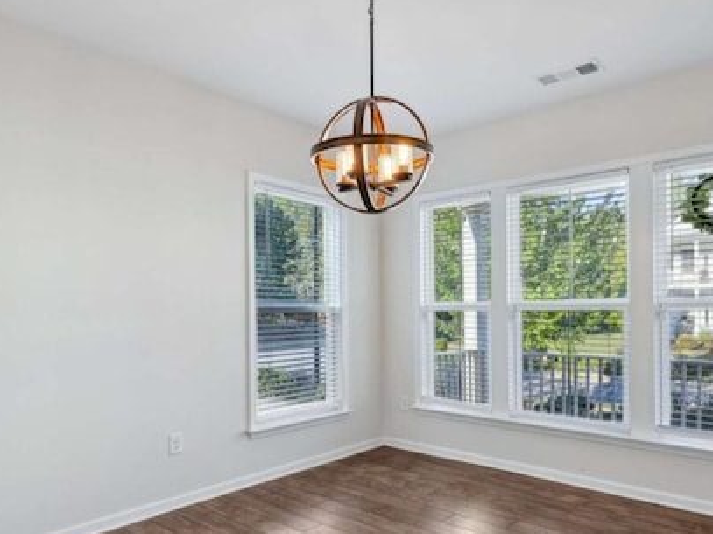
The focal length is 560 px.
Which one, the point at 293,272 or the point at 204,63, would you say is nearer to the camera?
the point at 204,63

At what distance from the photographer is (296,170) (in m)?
4.47

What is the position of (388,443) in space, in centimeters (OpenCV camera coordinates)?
(29, 162, 500)

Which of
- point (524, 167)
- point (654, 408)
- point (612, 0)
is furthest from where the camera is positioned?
point (524, 167)

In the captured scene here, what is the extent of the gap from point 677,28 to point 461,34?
1140mm

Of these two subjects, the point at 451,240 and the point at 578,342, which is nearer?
the point at 578,342

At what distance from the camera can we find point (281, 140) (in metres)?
4.38

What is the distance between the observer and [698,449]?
324cm

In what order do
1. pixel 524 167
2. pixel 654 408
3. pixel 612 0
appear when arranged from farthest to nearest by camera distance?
pixel 524 167 → pixel 654 408 → pixel 612 0

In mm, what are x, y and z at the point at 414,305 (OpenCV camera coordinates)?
(511, 345, 4865)

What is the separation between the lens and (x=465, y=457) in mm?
4452

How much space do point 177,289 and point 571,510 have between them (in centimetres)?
287

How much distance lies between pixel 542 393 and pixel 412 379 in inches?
46.7

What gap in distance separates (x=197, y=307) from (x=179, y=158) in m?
0.97

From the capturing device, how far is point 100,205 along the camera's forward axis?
131 inches

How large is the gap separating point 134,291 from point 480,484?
2.68m

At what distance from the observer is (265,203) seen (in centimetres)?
425

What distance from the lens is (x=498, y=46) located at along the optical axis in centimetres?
324

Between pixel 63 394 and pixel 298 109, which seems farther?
pixel 298 109

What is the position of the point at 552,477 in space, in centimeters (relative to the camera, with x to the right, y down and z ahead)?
(143, 154, 392)

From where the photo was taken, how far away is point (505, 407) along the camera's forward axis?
424 cm

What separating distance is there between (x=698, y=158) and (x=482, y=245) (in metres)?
1.62

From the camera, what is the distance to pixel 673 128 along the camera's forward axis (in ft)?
11.5
